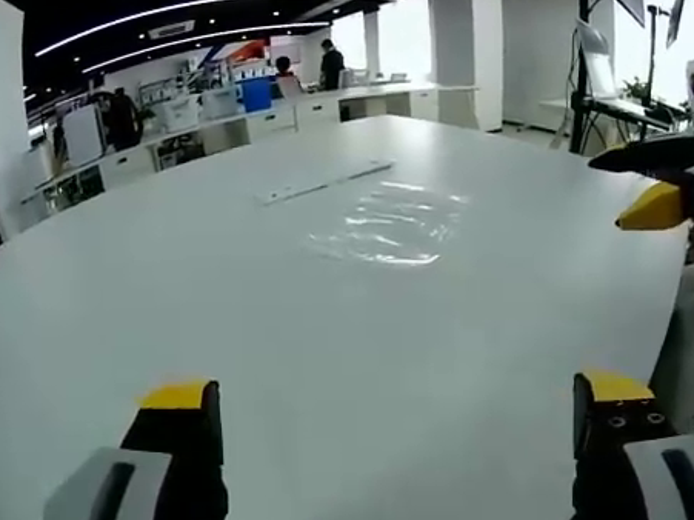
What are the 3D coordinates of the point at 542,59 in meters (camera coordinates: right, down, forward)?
(2.781, -2.939, 3.473)

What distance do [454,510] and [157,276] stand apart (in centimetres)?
43.6

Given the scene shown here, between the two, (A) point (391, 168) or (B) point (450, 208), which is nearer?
(B) point (450, 208)

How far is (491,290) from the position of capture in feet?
1.018

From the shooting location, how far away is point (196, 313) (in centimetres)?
33.3

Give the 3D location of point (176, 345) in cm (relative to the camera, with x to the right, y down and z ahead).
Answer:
(-17.5, 8.8, 29.1)

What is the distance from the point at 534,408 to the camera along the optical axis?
0.190 m

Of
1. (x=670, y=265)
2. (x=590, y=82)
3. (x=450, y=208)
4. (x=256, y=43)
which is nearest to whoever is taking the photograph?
(x=670, y=265)

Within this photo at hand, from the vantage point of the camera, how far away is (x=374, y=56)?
578.5 centimetres

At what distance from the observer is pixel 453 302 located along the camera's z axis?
0.997ft

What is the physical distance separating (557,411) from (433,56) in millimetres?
5678

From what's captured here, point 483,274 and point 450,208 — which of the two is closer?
point 483,274

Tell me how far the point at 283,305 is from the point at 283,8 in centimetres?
775.8

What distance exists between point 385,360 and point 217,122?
231.7 centimetres

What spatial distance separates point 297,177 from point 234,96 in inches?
83.68

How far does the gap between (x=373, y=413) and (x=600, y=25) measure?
5229mm

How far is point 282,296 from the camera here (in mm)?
347

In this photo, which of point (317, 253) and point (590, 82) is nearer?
point (317, 253)

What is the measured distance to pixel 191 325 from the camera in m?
0.317

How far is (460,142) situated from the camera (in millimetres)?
844

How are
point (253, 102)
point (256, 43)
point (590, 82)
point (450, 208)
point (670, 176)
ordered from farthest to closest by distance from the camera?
point (256, 43) → point (253, 102) → point (590, 82) → point (450, 208) → point (670, 176)

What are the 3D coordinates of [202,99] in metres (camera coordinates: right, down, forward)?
(-1.201, -1.228, 2.194)

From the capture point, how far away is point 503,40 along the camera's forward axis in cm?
382.8
